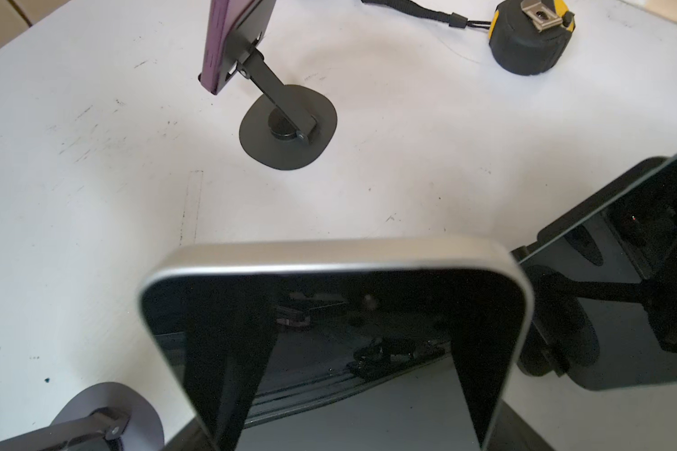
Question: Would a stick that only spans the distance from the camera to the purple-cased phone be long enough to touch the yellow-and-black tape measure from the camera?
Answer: no

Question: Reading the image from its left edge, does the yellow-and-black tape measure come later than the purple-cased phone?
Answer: yes

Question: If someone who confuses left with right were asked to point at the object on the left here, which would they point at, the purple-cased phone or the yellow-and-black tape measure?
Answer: the yellow-and-black tape measure

